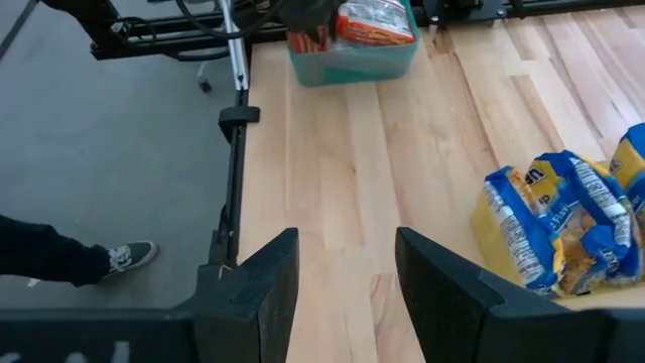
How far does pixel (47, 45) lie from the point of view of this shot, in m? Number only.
2.039

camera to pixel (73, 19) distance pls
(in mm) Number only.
2158

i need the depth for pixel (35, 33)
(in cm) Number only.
211.0

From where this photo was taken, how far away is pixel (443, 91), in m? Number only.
0.487

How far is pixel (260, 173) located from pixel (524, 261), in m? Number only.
0.314

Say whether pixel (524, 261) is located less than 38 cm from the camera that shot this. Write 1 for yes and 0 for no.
1

